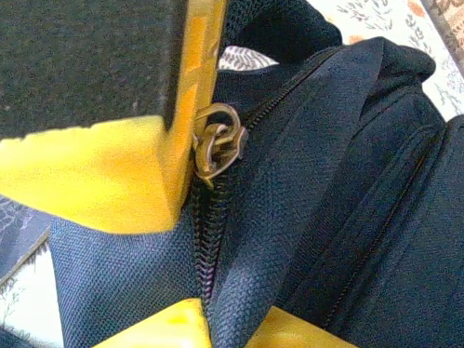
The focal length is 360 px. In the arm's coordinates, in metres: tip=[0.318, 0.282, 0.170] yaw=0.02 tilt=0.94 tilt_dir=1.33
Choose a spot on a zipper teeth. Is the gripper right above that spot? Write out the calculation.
Zipper teeth: at (206, 235)
Going straight down, the gripper lands at: (217, 318)
Gap right in the image: about -0.008 m
Gap up in the image: about 0.016 m
Image right, in the arm's axes = (cos(yaw), sin(yaw)) = (cos(0.02), sin(0.02)) = (1.000, 0.020)
Image up, in the arm's axes = (-sin(yaw), cos(yaw)) = (-0.020, 1.000)
Move = gap right * image right + gap up * image up = -0.008 * (1.000, 0.020) + 0.016 * (-0.020, 1.000) = (-0.008, 0.016) m
New position = tip + move = (0.318, 0.282) + (-0.008, 0.016) = (0.310, 0.298) m
Distance to move = sqrt((-0.008)^2 + 0.016^2) = 0.018 m
Lined up (within 0.02 m)? 0.018 < 0.02, so yes
